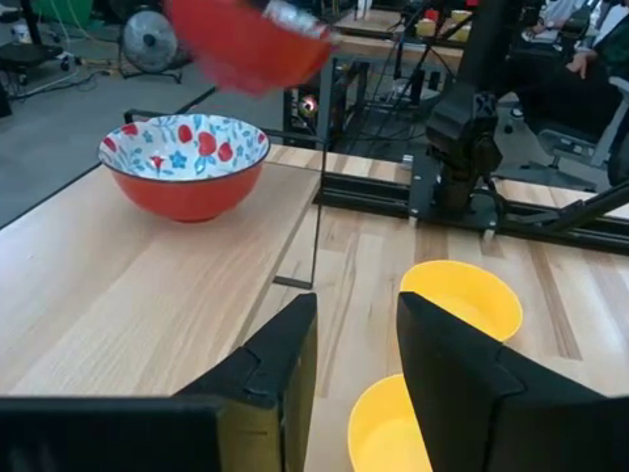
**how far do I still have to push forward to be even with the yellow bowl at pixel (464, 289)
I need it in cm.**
Looks like 32.6 cm.

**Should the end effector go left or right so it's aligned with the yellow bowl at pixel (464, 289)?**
Looks like right.

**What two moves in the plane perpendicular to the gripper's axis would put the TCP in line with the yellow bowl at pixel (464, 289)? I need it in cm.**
Shift 14.6 cm to the right and 15.6 cm down.

